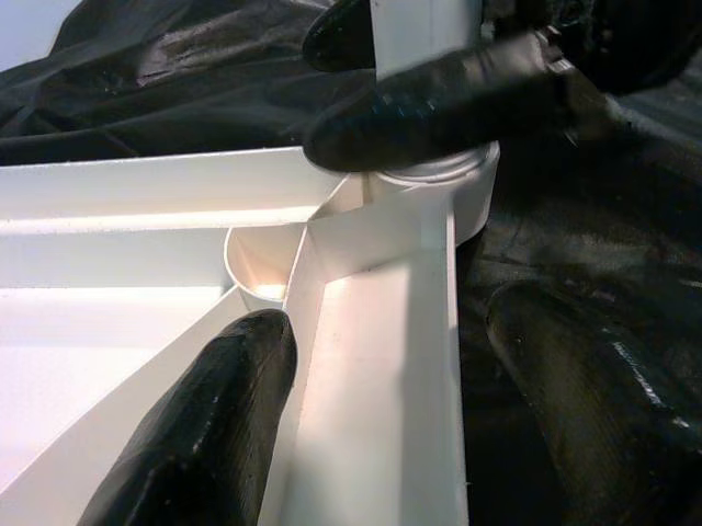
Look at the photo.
The estimated depth of point (215, 390) from the camera is 6.7 cm.
The straight-line distance between point (215, 390) and point (483, 258) is 13.9 cm.
The estimated depth of point (483, 258) from the camera is 18.3 cm.
Point (137, 42) sits 35.9 cm from the camera.
